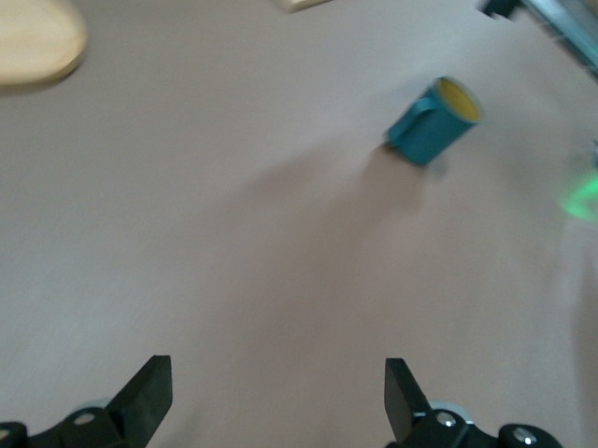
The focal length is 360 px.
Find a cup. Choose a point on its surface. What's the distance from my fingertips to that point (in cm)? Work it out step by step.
Where the fingertips would meet: pixel (279, 364), depth ≈ 16.4 cm
Cup: pixel (447, 111), depth ≈ 44.3 cm
Forward = object depth - fingertip depth = 44.3 - 16.4 = 27.9 cm
Right of the fingertips ≈ 18.9 cm
Down from the fingertips ≈ -20.6 cm
Distance = sqrt(forward^2 + right^2 + down^2) = sqrt(27.9^2 + 18.9^2 + (-20.6)^2) = 39.5 cm
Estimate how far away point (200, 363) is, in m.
0.263
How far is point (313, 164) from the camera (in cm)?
42.2
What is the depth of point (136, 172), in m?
0.314
